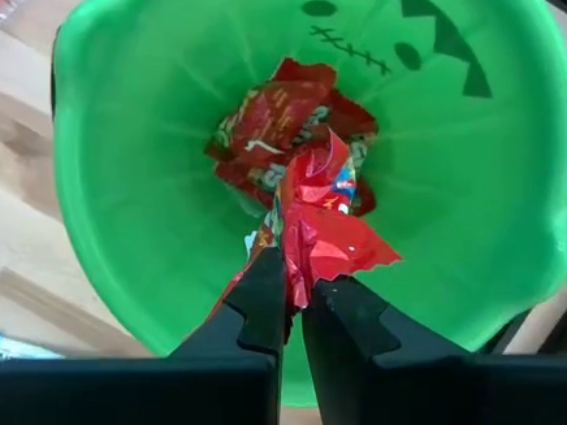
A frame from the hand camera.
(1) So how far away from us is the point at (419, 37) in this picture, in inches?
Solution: 7 in.
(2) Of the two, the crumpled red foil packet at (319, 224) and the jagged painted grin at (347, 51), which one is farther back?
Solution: The jagged painted grin.
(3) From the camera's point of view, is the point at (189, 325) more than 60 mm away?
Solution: Yes.
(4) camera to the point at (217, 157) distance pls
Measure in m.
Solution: 0.25 m.
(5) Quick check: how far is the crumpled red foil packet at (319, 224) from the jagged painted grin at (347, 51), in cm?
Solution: 14 cm.
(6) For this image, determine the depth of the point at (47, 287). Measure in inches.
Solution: 11 in.
